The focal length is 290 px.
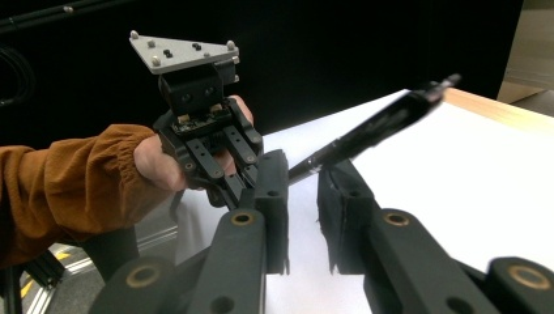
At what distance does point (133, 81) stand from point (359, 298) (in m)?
0.797

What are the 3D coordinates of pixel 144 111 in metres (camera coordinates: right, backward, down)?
(-0.391, -0.838, -0.131)

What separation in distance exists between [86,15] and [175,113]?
700mm

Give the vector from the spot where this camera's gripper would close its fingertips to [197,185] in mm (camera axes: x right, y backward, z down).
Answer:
(-66, -94, 14)

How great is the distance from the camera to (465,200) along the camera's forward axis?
0.317 m

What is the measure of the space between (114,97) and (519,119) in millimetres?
928

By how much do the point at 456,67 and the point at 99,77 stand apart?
1233 mm

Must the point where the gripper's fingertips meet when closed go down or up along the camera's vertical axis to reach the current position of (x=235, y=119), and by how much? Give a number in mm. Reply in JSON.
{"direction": "up", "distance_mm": 37}

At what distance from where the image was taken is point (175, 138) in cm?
21.9

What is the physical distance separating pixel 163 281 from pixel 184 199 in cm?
41.7

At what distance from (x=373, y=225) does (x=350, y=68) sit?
95.7 centimetres

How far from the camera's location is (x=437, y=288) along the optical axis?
4.8 cm

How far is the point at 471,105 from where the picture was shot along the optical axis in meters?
0.536

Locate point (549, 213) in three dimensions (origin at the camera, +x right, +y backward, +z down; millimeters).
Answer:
(270, -279, 57)

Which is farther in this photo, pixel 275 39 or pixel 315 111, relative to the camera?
pixel 315 111

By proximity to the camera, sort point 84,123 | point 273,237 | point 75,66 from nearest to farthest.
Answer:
point 273,237 < point 75,66 < point 84,123

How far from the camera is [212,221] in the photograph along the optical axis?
0.384 m

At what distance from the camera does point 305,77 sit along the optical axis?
2.994 feet

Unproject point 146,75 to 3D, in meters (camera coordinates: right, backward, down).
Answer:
(-0.363, -0.792, -0.226)

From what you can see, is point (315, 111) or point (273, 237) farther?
point (315, 111)

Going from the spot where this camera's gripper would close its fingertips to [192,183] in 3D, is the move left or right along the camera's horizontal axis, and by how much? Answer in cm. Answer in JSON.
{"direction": "left", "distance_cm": 7.0}

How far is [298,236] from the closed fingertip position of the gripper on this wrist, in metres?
0.234

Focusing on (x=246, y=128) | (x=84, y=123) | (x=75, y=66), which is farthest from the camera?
(x=84, y=123)

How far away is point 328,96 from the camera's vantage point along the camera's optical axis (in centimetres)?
96.4

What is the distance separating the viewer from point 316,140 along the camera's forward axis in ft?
1.680

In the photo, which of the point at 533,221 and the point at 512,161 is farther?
the point at 512,161

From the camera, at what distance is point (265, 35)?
826 millimetres
